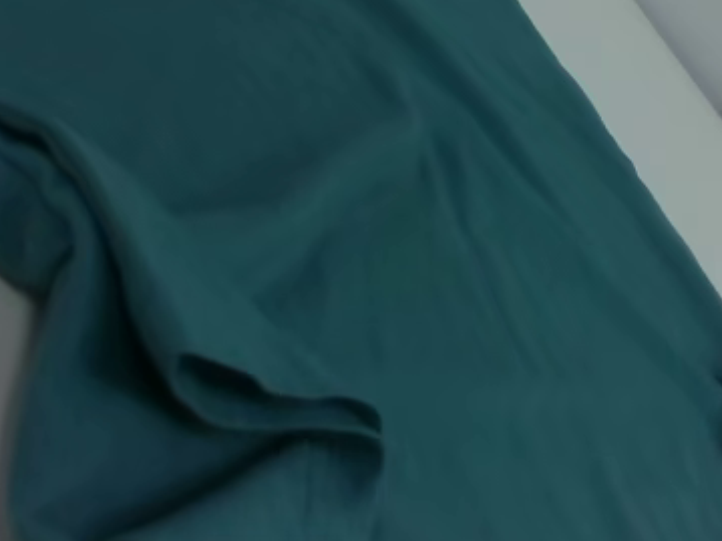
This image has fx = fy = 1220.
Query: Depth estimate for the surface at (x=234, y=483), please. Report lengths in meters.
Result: About 0.276 m.
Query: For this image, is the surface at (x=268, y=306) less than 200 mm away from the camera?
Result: no
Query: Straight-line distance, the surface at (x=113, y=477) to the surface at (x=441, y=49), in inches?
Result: Roughly 15.5 in.
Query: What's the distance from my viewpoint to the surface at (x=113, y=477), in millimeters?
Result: That's 250 mm.
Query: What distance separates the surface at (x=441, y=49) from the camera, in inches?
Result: Close to 23.7 in.
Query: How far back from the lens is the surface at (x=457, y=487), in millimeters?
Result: About 358 mm.
